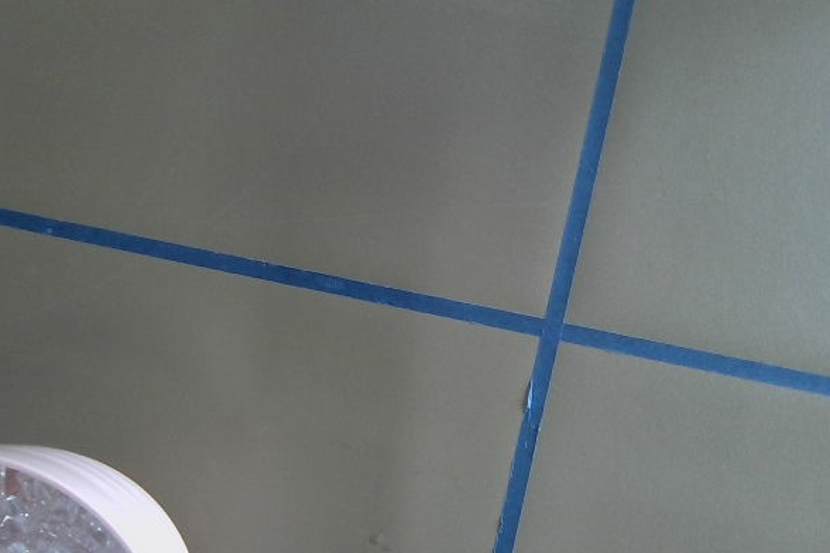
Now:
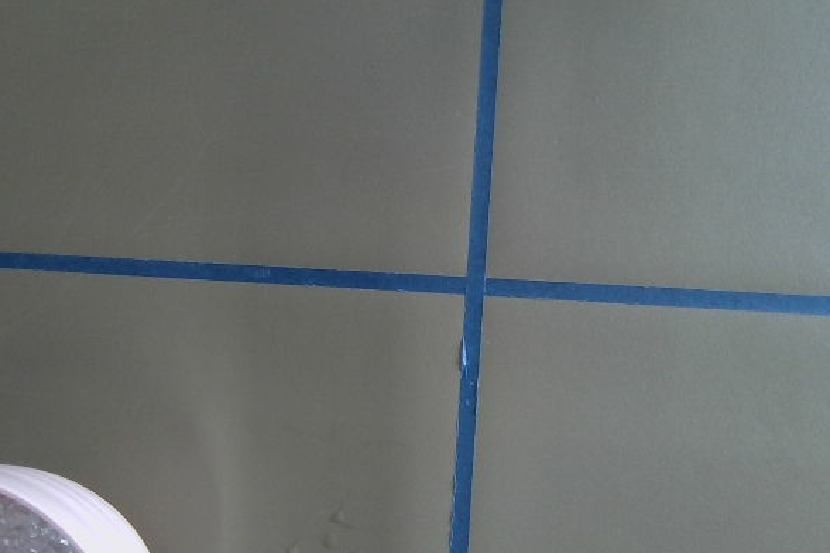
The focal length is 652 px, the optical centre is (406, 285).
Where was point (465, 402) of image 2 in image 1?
[523, 445]
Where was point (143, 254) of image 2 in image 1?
[213, 246]
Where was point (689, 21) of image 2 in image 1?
[816, 91]
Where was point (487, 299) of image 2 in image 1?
[562, 345]
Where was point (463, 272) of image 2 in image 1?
[542, 314]
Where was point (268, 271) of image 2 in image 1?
[341, 283]
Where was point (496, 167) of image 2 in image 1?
[592, 211]
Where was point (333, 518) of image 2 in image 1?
[373, 539]
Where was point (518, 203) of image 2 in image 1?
[609, 252]
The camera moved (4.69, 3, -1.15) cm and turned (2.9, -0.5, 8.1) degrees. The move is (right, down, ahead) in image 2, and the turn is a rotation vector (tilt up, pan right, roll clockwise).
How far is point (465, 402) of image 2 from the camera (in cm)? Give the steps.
Same point in image 1: (523, 445)
Lens distortion: small
Corrected for the turn = (523, 445) rotated by (-2.9, 0.5, -8.1) degrees = (555, 462)
Shift in x = 555 - 465 = 90 px
Pixels from centre = 555 - 406 = 149 px
Depth = (focal length * move right - pixels from centre * move ahead) / shift = (652 * 4.69 - 149 * (-1.15)) / 90 = (3057.88 - (-171.35)) / 90 = 3229.23 / 90 = 35.9 cm
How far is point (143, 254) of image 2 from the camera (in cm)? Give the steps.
Same point in image 1: (213, 246)
Lens distortion: small
Corrected for the turn = (213, 246) rotated by (-2.9, 0.5, -8.1) degrees = (218, 306)
Shift in x = 218 - 143 = 75 px
Pixels from centre = 218 - 406 = -188 px
Depth = (focal length * move right - pixels from centre * move ahead) / shift = (652 * 4.69 - (-188) * (-1.15)) / 75 = (3057.88 - 216.2) / 75 = 2841.68 / 75 = 37.9 cm
